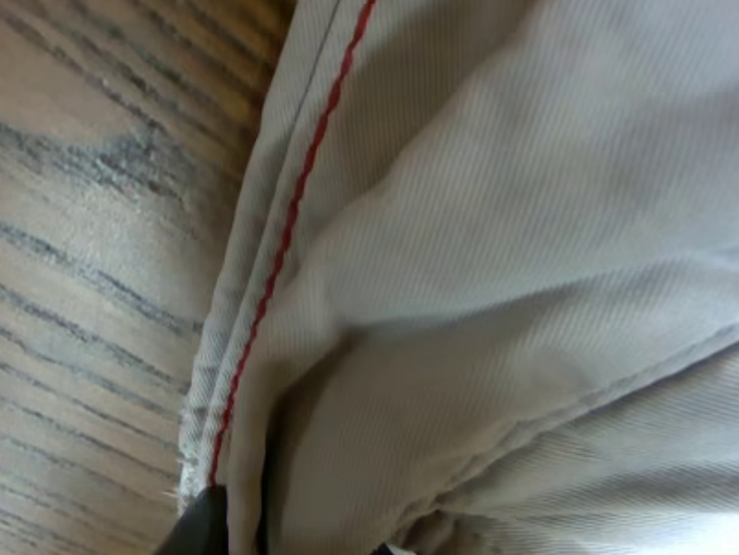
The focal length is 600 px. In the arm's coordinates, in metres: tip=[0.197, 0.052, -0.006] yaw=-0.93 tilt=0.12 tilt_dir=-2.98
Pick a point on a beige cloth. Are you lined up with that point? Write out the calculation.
Beige cloth: at (561, 354)
Going straight down, the gripper lands at: (276, 519)
Offset right in the image ~ 0.039 m
Offset up in the image ~ 0.029 m
Image right, in the arm's axes = (cos(yaw), sin(yaw)) = (cos(-0.93), sin(-0.93)) = (0.598, -0.802)
Image up, in the arm's axes = (-sin(yaw), cos(yaw)) = (0.802, 0.598)
Move = offset right * image right + offset up * image up = 0.039 * (0.598, -0.802) + 0.029 * (0.802, 0.598) = (0.047, -0.014) m
New position = tip + move = (0.197, 0.052) + (0.047, -0.014) = (0.244, 0.038) m
Distance to move = sqrt(0.047**2 + (-0.014)**2) = 0.049 m
Lined up (within 0.02 m)? 0.049 >= 0.02, so no
